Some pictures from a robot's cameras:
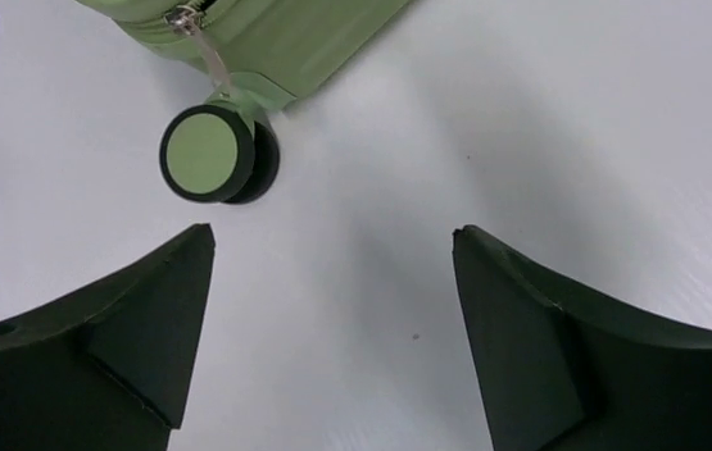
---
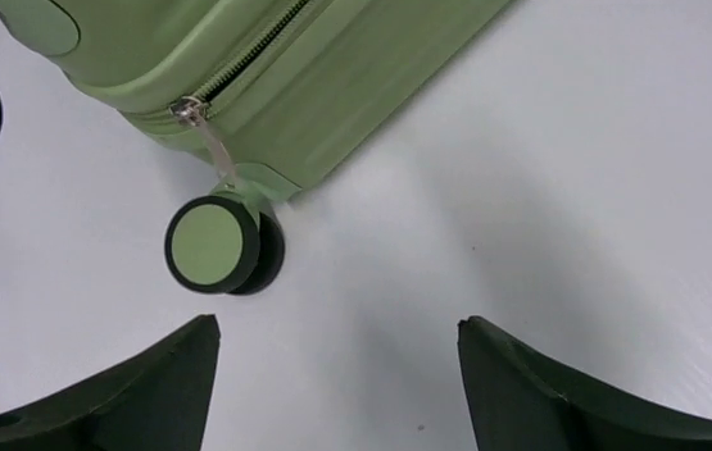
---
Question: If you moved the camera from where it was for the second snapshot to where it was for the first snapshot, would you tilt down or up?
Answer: down

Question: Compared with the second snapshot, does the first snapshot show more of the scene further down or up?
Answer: down

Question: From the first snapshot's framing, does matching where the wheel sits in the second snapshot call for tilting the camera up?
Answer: yes

